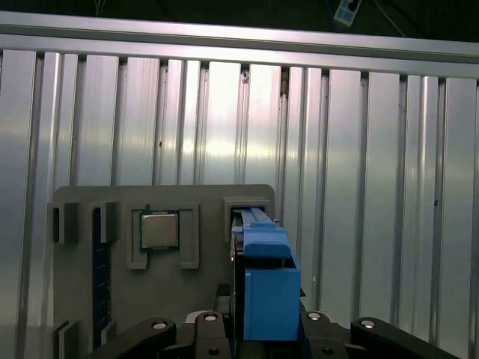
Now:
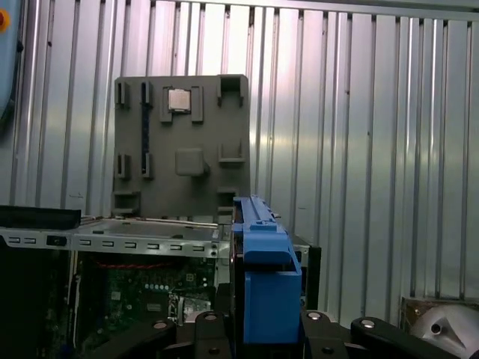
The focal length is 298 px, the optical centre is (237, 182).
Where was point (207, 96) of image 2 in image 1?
[207, 222]
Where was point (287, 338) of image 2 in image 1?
on the gripper
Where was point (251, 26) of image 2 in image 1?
[282, 96]
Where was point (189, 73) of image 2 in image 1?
[180, 177]
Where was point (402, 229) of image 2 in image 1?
out of view
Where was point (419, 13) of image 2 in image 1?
out of view
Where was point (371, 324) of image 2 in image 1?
on the gripper
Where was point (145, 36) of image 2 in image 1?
[109, 113]
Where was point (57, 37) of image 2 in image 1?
out of view
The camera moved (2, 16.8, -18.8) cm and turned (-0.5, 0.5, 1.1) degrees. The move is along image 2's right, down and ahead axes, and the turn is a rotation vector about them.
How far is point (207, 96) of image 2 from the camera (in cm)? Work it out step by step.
In image 1: (207, 222)
Lens distortion: small
Corrected for the turn = (207, 222) rotated by (0.5, -0.5, -1.1) degrees = (205, 220)
Disparity in y = 220 - 96 = 124 px
Pixels from centre = 220 - 182 = 38 px
Depth = (focal length * move down - pixels from centre * move ahead) / disparity = (298 * 16.8 - 38 * (-18.8)) / 124 = (5006.4 - (-714.4)) / 124 = 5720.8 / 124 = 46.1 cm
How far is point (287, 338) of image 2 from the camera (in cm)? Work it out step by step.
In image 1: it moves with the camera, so can't triangulate
Depth ~ 11.2 cm
